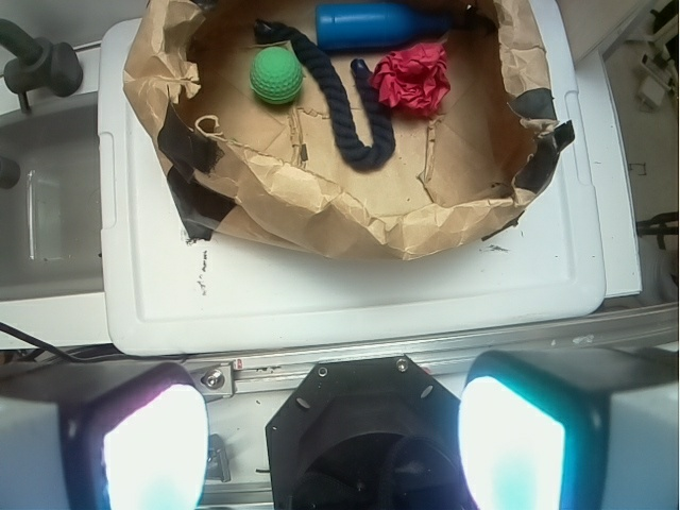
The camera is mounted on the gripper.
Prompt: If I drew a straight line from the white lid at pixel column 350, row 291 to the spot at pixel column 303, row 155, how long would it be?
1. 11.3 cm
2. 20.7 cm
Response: 1

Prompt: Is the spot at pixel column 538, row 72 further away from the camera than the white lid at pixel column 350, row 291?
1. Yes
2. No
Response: 2

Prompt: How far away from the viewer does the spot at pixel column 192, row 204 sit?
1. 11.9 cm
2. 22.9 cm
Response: 2

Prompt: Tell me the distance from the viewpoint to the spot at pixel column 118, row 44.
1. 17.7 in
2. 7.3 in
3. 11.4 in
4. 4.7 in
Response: 3

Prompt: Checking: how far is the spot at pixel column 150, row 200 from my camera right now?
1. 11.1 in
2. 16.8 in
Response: 1

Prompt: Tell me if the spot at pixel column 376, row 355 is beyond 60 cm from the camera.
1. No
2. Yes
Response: 1

